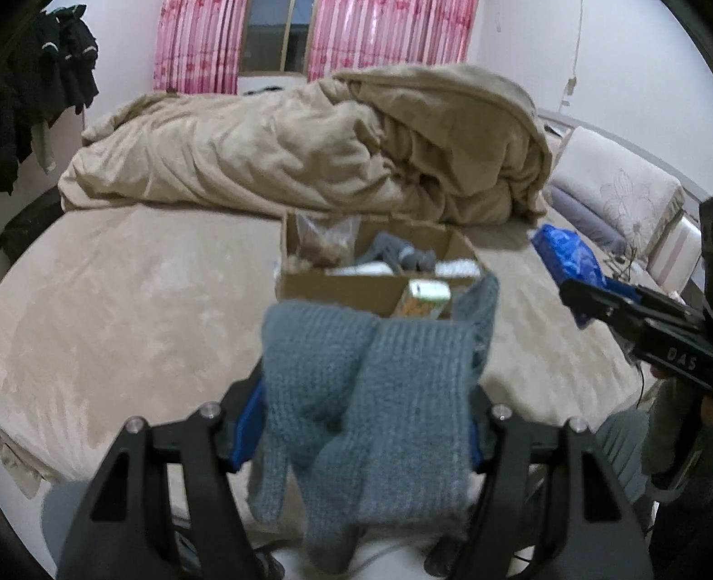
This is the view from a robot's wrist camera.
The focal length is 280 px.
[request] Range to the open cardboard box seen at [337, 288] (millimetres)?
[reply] 279 mm.
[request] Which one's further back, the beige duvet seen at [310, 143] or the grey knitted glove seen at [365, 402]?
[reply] The beige duvet.
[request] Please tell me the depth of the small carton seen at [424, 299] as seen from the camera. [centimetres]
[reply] 27.5 cm.
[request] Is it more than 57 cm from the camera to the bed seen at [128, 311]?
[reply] No.
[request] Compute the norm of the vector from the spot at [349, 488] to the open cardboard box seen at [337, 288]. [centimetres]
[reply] 21.7 cm.
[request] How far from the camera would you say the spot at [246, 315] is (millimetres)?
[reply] 287 mm.
